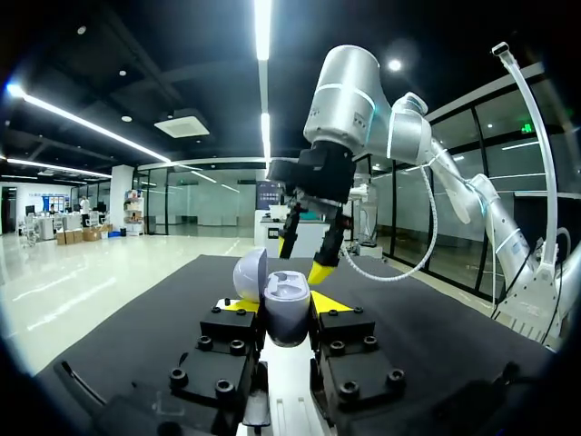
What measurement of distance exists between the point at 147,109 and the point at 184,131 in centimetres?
99.4

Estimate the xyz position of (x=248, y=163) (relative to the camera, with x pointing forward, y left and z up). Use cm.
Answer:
(493.2, 121.1, 154.5)

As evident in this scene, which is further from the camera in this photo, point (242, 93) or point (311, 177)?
point (242, 93)

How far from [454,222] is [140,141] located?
261.56 inches

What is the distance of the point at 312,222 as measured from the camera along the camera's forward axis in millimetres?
2723

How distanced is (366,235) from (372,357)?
344.4 centimetres

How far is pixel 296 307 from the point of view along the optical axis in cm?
9.4

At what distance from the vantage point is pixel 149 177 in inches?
181.29

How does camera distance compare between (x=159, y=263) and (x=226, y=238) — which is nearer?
(x=159, y=263)

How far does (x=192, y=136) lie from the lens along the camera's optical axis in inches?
150.97

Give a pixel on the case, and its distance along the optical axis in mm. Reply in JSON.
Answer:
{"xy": [286, 307], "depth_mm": 93}

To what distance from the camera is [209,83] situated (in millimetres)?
2148

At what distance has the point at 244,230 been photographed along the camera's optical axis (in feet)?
15.76

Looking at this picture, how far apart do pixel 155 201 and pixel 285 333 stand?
241.93 inches

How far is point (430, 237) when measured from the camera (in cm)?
239.7

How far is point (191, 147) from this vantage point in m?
4.42

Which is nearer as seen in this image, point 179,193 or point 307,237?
point 307,237

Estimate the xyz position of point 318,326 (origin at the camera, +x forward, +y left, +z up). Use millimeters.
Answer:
(79, -12, -49)
